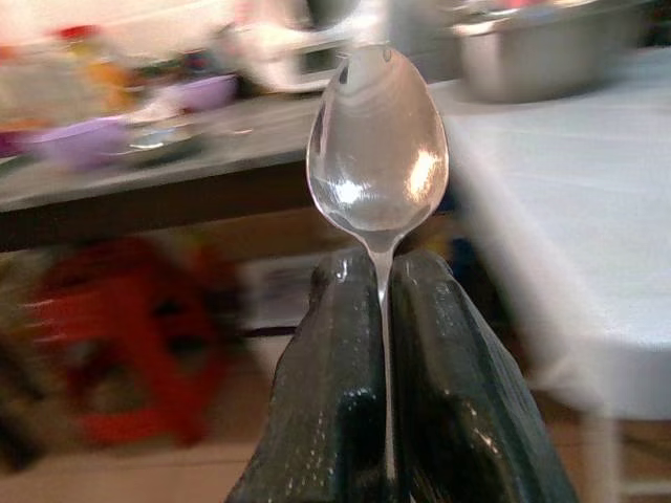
pixel (372,53) depth value (metres): 0.127
pixel (346,136) camera depth (metres): 0.121
depth to pixel (636,337) (metres): 0.172
depth to pixel (136,363) (metres): 0.972
camera depth of pixel (51,293) (metres): 0.924
pixel (427,482) distance to camera (metres): 0.064
